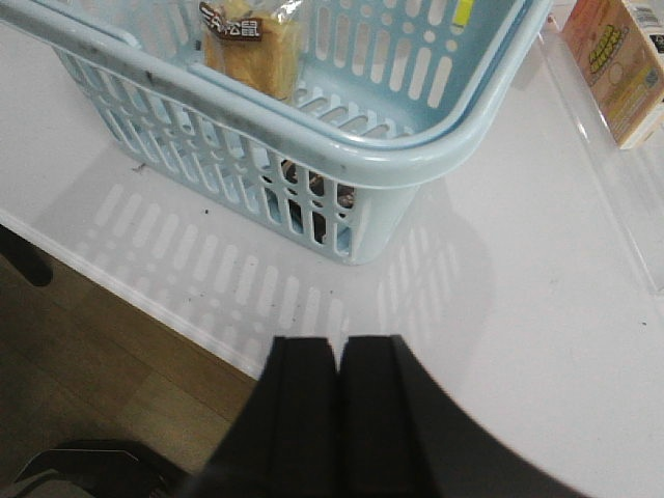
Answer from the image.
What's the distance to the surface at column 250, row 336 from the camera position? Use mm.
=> 379 mm
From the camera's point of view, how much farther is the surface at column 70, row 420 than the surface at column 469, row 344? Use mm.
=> 698 mm
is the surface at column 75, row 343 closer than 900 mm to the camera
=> no
